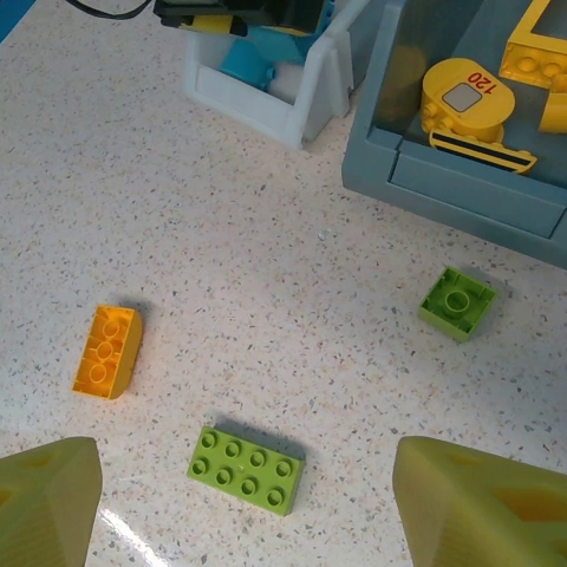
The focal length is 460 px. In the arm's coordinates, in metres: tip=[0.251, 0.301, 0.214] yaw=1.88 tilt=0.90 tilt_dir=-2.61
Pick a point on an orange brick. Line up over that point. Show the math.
Orange brick: pixel (108, 351)
Going straight down, the gripper lands at: (337, 477)
Offset right in the picture ≈ -0.152 m
Offset up in the picture ≈ 0.084 m
Picture right, in the arm's axes = (cos(yaw), sin(yaw)) = (cos(1.88), sin(1.88)) = (-0.304, 0.953)
Picture up, in the arm's axes = (-sin(yaw), cos(yaw)) = (-0.953, -0.304)
Move = offset right * picture right + offset up * picture up = -0.152 * (-0.304, 0.953) + 0.084 * (-0.953, -0.304) = (-0.034, -0.170) m
New position = tip + move = (0.251, 0.301) + (-0.034, -0.170) = (0.217, 0.131) m
Length of the move = sqrt((-0.034)^2 + (-0.170)^2) = 0.173 m
Lined up to begin with (within 0.02 m)? 0.173 >= 0.02, so no
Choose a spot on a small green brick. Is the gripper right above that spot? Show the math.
Small green brick: pixel (457, 302)
Going straight down, the gripper lands at: (337, 477)
Offset right in the picture ≈ 0.080 m
Offset up in the picture ≈ 0.094 m
Picture right, in the arm's axes = (cos(yaw), sin(yaw)) = (cos(1.88), sin(1.88)) = (-0.304, 0.953)
Picture up, in the arm's axes = (-sin(yaw), cos(yaw)) = (-0.953, -0.304)
Move = offset right * picture right + offset up * picture up = 0.080 * (-0.304, 0.953) + 0.094 * (-0.953, -0.304) = (-0.114, 0.048) m
New position = tip + move = (0.251, 0.301) + (-0.114, 0.048) = (0.137, 0.349) m
Length of the move = sqrt((-0.114)^2 + 0.048^2) = 0.124 m
Lined up (within 0.02 m)? 0.124 >= 0.02, so no
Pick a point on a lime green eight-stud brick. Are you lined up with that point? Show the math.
Lime green eight-stud brick: pixel (247, 468)
Going straight down, the gripper lands at: (337, 477)
Offset right in the picture ≈ -0.049 m
Offset up in the picture ≈ 0.005 m
Picture right, in the arm's axes = (cos(yaw), sin(yaw)) = (cos(1.88), sin(1.88)) = (-0.304, 0.953)
Picture up, in the arm's axes = (-sin(yaw), cos(yaw)) = (-0.953, -0.304)
Move = offset right * picture right + offset up * picture up = -0.049 * (-0.304, 0.953) + 0.005 * (-0.953, -0.304) = (0.010, -0.048) m
New position = tip + move = (0.251, 0.301) + (0.010, -0.048) = (0.261, 0.253) m
Length of the move = sqrt(0.010^2 + (-0.048)^2) = 0.049 m
Lined up (within 0.02 m)? 0.049 >= 0.02, so no
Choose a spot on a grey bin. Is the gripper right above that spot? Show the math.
Grey bin: pixel (474, 189)
Going straight down, the gripper lands at: (337, 477)
Offset right in the picture ≈ 0.093 m
Offset up in the picture ≈ 0.144 m
Picture right, in the arm's axes = (cos(yaw), sin(yaw)) = (cos(1.88), sin(1.88)) = (-0.304, 0.953)
Picture up, in the arm's axes = (-sin(yaw), cos(yaw)) = (-0.953, -0.304)
Move = offset right * picture right + offset up * picture up = 0.093 * (-0.304, 0.953) + 0.144 * (-0.953, -0.304) = (-0.166, 0.045) m
New position = tip + move = (0.251, 0.301) + (-0.166, 0.045) = (0.085, 0.346) m
Length of the move = sqrt((-0.166)^2 + 0.045^2) = 0.172 m
Lined up (within 0.02 m)? 0.172 >= 0.02, so no
